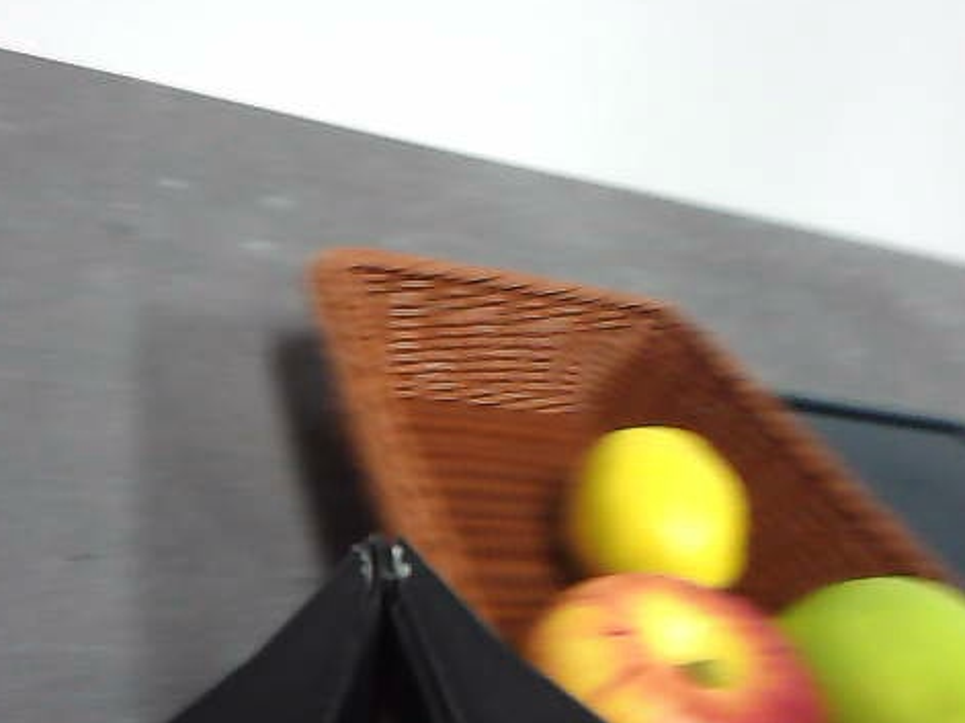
whats the distance to the lemon at [658, 502] from the gripper fingers
Round it. Answer in a sentence.

From the end effector fingertips to the lemon at [658, 502] it is 20 cm.

What's the remaining forward stroke to the brown wicker basket at [480, 375]? Round it. Answer in a sentence.

The forward distance from the fingertips along the approach axis to the brown wicker basket at [480, 375] is 29 cm.

Is the brown wicker basket at [480, 375] leftward or rightward of the gripper? Answer in a sentence.

With the gripper as reference, the brown wicker basket at [480, 375] sits to the right.

